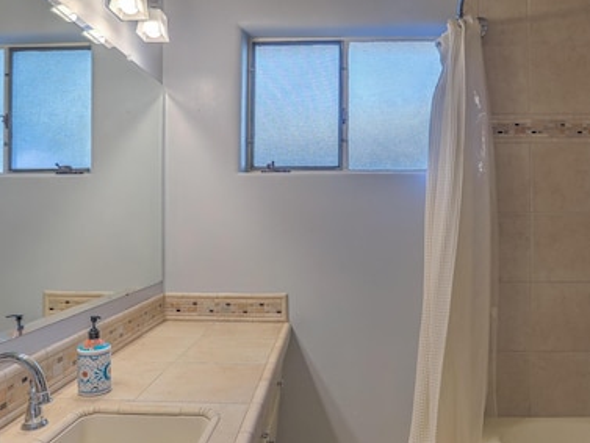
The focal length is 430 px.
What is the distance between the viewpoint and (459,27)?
5.77ft

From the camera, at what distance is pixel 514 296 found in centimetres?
189

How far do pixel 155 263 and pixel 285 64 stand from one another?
1.14m

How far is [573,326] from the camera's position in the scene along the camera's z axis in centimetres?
186

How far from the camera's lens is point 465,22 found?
5.78 feet

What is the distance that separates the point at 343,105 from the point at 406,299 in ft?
3.20

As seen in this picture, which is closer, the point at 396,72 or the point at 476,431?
the point at 476,431

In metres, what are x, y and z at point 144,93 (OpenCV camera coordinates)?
(-0.64, -0.55, 1.88)

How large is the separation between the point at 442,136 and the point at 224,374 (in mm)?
1262

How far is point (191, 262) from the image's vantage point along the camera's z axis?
2.01 metres

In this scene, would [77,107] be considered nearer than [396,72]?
Yes

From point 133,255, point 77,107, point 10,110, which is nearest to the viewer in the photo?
point 10,110

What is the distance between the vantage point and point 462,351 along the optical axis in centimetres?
171

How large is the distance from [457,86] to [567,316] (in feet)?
3.69

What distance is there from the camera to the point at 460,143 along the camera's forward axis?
67.3 inches

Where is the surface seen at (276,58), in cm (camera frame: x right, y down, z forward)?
(-9, -81, 213)

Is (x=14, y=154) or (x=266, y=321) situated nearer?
(x=14, y=154)

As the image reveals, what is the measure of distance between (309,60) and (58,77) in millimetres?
1149

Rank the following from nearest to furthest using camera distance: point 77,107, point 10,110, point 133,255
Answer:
point 10,110 < point 77,107 < point 133,255

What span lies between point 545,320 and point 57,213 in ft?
6.50

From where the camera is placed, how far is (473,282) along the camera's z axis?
1.72 m

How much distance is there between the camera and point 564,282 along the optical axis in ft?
6.12

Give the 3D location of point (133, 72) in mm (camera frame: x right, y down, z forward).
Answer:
(-651, -605, 1774)
